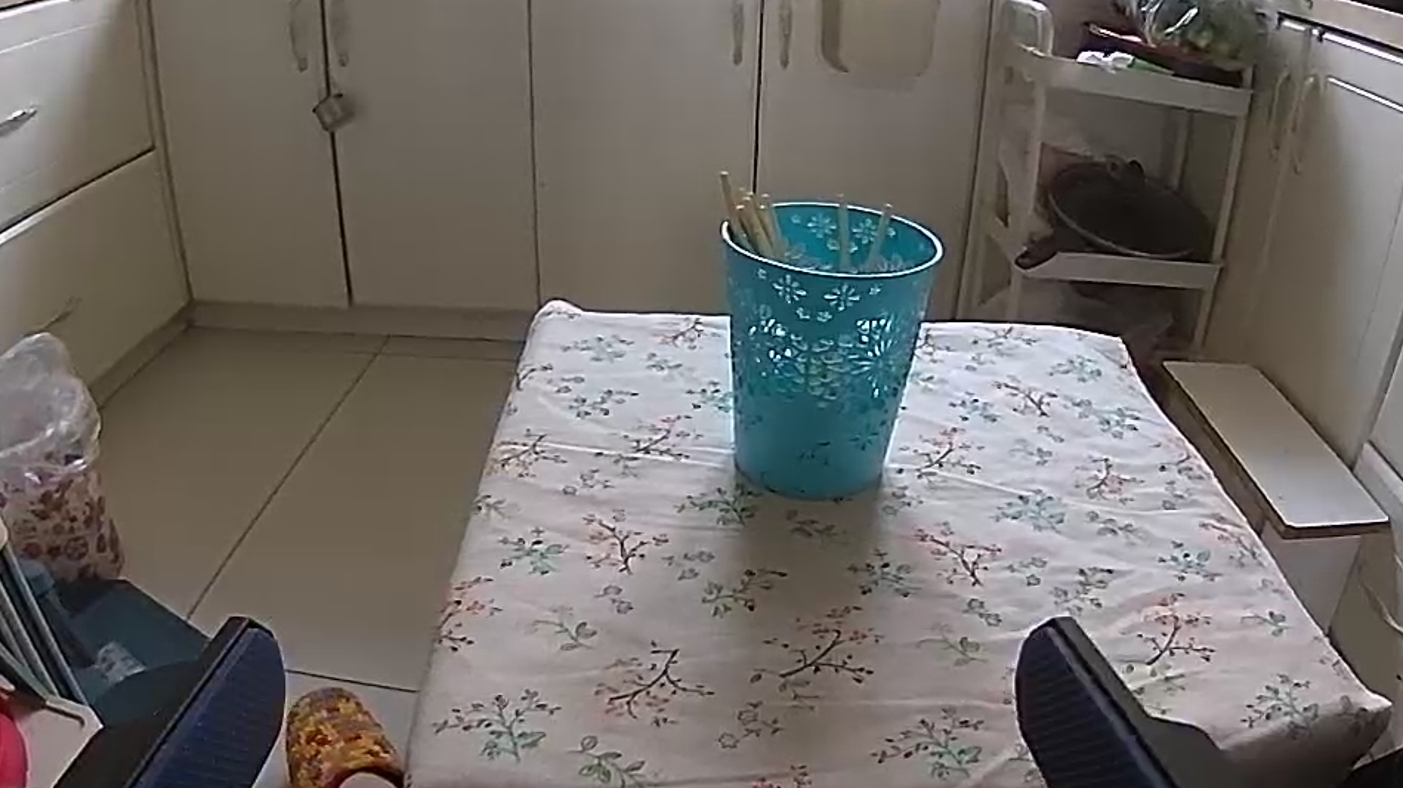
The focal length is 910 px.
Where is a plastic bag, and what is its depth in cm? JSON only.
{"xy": [39, 447], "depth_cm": 92.5}
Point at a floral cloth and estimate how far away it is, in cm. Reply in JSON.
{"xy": [844, 683], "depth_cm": 42.8}
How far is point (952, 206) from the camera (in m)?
1.471
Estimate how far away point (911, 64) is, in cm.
127.1
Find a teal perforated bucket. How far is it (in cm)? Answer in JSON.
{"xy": [833, 358], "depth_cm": 51.9}
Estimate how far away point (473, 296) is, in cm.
165.7
